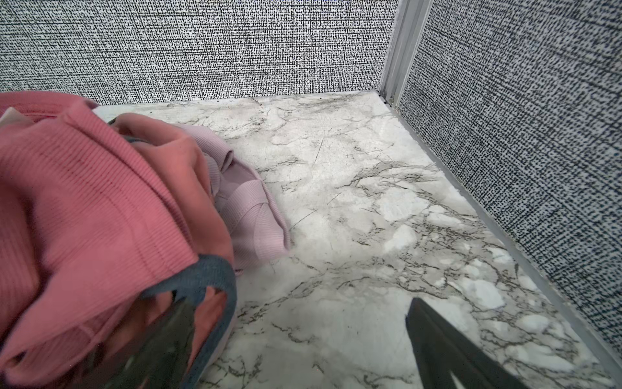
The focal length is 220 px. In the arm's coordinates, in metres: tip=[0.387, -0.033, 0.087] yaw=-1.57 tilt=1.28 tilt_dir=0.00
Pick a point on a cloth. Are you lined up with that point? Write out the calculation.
Cloth: pixel (59, 191)
Where the gripper would land if lowered straight down: (299, 353)
Gap right in the image ~ -0.089 m
Gap up in the image ~ 0.024 m
Image right, in the arm's axes = (cos(yaw), sin(yaw)) = (cos(-1.57), sin(-1.57)) = (0.001, -1.000)
Image up, in the arm's axes = (-sin(yaw), cos(yaw)) = (1.000, 0.001)
Move = gap right * image right + gap up * image up = -0.089 * (0.001, -1.000) + 0.024 * (1.000, 0.001) = (0.024, 0.089) m
Goal = tip + move = (0.387, -0.033) + (0.024, 0.089) = (0.411, 0.056) m
Length of the move = sqrt(0.024**2 + 0.089**2) = 0.092 m
Lined up (within 0.02 m)? 0.092 >= 0.02, so no
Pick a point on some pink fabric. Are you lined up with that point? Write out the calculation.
Pink fabric: pixel (247, 208)
Where the gripper would land if lowered straight down: (299, 353)
Gap right in the image ~ -0.044 m
Gap up in the image ~ 0.085 m
Image right, in the arm's axes = (cos(yaw), sin(yaw)) = (cos(-1.57), sin(-1.57)) = (0.001, -1.000)
Image up, in the arm's axes = (-sin(yaw), cos(yaw)) = (1.000, 0.001)
Move = gap right * image right + gap up * image up = -0.044 * (0.001, -1.000) + 0.085 * (1.000, 0.001) = (0.085, 0.044) m
Goal = tip + move = (0.387, -0.033) + (0.085, 0.044) = (0.472, 0.011) m
Length of the move = sqrt(0.085**2 + 0.044**2) = 0.096 m
Lined up (within 0.02 m)? 0.096 >= 0.02, so no
